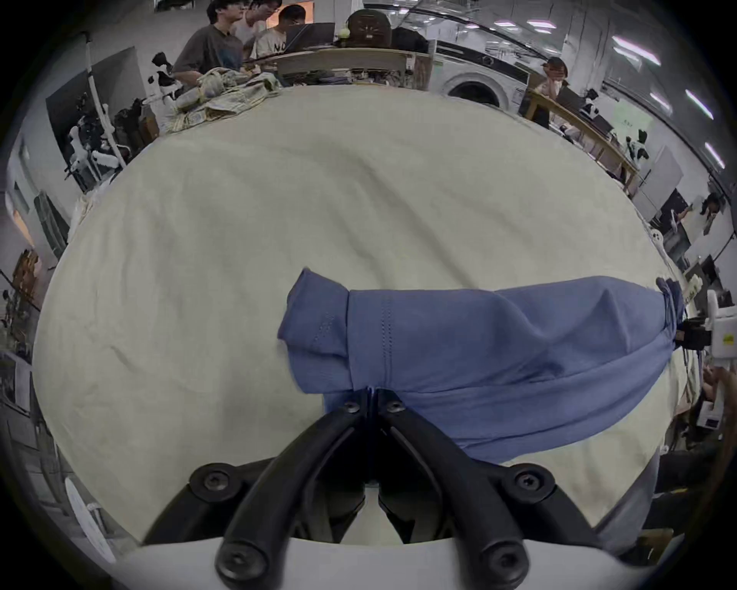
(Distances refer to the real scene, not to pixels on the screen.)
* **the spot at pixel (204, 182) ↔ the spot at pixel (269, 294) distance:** 19 cm
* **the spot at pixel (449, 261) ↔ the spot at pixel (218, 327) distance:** 16 cm
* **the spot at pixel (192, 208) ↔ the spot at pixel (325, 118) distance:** 25 cm
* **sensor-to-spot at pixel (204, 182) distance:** 18 cm
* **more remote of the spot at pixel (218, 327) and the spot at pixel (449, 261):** the spot at pixel (449, 261)
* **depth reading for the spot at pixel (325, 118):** 27 cm
